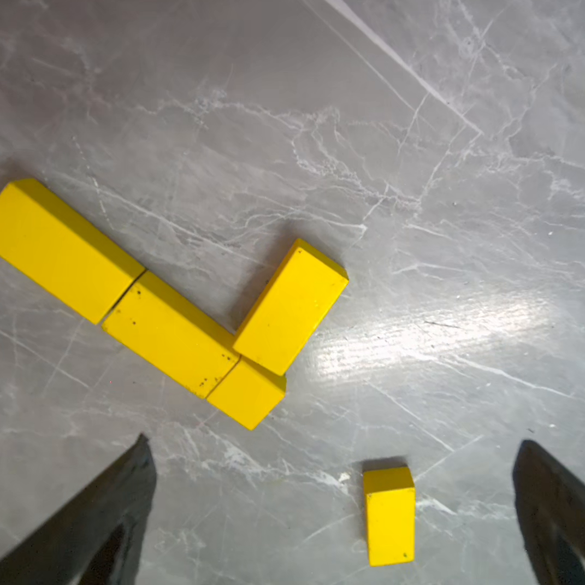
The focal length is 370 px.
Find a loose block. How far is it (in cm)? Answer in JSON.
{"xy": [388, 515], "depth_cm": 22.6}
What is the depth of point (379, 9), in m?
0.16
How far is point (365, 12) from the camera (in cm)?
15.6
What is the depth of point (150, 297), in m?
0.17
